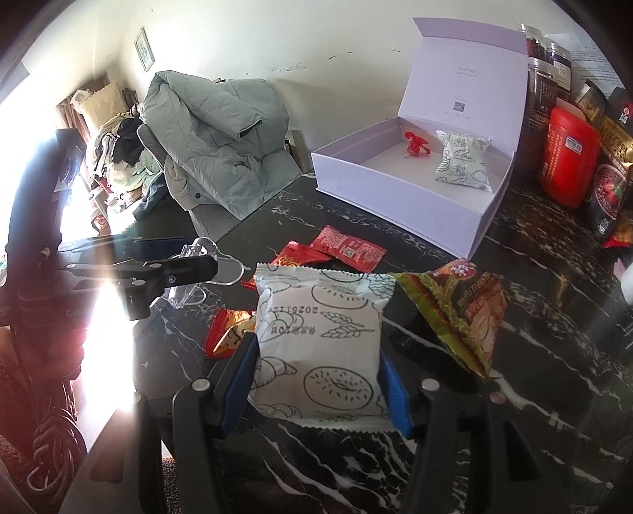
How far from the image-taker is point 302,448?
5.49 inches

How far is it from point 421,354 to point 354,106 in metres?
0.731

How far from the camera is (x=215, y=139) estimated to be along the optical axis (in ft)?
2.159

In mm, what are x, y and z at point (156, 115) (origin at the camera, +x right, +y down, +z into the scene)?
(-488, -489, 513)

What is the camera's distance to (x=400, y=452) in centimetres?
12.4

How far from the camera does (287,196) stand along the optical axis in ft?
1.121

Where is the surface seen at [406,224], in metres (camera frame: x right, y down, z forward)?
(0.100, -0.054, 0.247)

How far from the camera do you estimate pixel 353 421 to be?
8.9cm

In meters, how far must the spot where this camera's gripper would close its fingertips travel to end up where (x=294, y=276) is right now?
0.039

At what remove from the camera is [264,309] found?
12.0 cm

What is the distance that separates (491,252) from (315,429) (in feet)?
0.785

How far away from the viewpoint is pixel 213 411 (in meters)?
0.064

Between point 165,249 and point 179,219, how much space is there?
0.747 meters

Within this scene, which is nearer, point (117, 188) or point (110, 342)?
point (110, 342)

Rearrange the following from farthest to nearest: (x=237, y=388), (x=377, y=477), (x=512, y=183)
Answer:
(x=512, y=183), (x=377, y=477), (x=237, y=388)

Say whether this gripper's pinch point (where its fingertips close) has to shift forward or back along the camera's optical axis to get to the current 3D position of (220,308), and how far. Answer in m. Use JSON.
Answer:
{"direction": "forward", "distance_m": 0.086}

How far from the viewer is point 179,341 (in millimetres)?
217

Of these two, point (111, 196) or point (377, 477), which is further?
point (111, 196)

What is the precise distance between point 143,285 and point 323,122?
2.756 feet

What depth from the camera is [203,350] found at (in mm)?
205

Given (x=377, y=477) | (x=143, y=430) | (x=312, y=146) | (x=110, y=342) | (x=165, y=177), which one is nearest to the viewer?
(x=143, y=430)

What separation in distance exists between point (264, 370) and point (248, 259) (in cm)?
19.3

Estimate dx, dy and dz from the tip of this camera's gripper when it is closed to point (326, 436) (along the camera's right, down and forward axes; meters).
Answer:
(0.007, 0.078, 0.014)

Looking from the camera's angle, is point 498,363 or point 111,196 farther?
point 111,196

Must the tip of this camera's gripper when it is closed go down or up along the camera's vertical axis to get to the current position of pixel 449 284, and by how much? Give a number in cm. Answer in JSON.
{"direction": "up", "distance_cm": 3.0}

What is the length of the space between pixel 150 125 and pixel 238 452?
83.5cm

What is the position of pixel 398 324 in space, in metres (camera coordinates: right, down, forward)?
(0.069, 0.041, 0.188)
